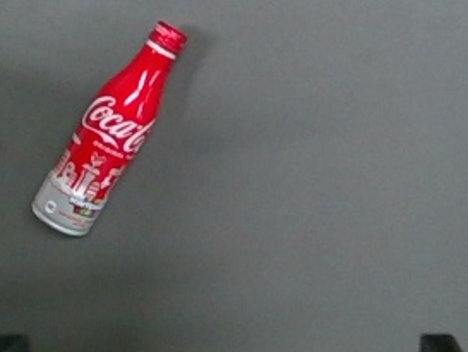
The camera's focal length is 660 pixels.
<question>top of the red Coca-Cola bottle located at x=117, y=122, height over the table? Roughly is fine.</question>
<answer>47 millimetres</answer>
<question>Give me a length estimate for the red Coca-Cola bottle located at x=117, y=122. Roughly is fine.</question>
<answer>190 millimetres</answer>
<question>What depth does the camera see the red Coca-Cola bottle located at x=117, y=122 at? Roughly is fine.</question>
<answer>532 millimetres</answer>
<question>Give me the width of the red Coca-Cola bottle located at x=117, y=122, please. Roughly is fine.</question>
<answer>53 millimetres</answer>
